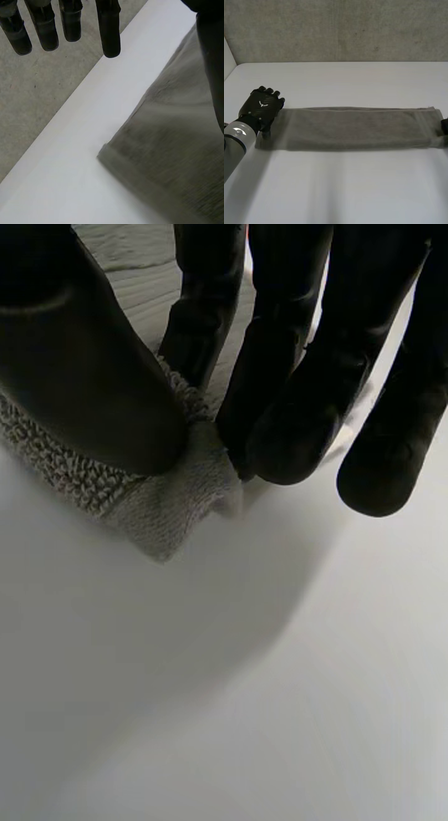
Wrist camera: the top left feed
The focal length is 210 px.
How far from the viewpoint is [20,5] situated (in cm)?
56.1

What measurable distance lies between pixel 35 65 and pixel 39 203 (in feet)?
1.288

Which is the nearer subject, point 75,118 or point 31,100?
point 75,118

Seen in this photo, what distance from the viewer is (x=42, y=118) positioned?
63.7 cm

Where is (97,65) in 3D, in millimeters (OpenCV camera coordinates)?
(-44, -146, 653)

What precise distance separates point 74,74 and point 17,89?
0.571 ft

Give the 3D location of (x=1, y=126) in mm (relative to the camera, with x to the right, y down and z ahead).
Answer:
(-315, 40, 591)

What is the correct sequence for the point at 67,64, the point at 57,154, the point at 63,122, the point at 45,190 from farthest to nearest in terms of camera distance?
1. the point at 67,64
2. the point at 63,122
3. the point at 57,154
4. the point at 45,190

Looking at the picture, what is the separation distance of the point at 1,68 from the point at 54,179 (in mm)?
364

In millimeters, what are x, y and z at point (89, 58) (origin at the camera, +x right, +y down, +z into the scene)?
(-73, -173, 672)

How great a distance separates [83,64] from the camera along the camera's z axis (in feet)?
2.187

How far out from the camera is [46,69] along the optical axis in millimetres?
619

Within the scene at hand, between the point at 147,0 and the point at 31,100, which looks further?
the point at 147,0

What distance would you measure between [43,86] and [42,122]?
0.110 metres

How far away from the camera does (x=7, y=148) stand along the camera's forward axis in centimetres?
60.8

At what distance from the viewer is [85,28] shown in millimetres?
651

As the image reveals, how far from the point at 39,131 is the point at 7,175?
0.519 feet

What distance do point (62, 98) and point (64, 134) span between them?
0.642ft

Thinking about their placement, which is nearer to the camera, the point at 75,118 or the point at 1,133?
the point at 75,118

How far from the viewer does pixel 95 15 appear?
0.657m

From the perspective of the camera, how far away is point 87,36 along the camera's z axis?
658 millimetres

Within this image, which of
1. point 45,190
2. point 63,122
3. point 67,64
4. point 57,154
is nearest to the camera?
point 45,190

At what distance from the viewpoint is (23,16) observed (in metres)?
0.568
